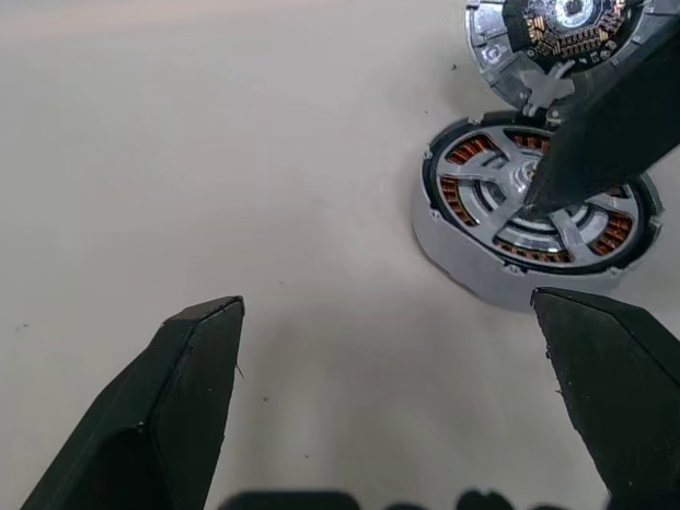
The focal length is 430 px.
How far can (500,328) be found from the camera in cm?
15.9

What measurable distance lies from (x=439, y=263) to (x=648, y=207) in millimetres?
82

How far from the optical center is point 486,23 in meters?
0.18

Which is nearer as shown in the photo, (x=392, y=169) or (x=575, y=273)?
(x=575, y=273)

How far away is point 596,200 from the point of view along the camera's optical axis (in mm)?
165

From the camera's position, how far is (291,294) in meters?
0.16

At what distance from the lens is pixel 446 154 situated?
182mm

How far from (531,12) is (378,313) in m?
0.13

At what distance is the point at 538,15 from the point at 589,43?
2.3cm

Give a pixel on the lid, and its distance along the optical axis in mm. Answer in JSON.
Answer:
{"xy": [491, 38], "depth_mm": 181}

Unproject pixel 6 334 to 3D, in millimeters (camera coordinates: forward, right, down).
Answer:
(149, -117, 28)

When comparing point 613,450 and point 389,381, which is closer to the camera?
point 613,450

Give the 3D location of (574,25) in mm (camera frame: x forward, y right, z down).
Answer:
(162, 90, -88)

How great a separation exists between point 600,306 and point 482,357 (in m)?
0.07

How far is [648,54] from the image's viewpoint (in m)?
0.10

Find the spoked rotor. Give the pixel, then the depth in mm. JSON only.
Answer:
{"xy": [495, 183], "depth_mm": 174}

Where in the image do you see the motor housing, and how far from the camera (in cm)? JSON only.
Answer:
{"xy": [460, 248], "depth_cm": 16.2}

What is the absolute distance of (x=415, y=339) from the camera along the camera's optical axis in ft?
0.51

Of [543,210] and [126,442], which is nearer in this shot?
[126,442]

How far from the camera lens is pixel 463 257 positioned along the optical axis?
0.16 m
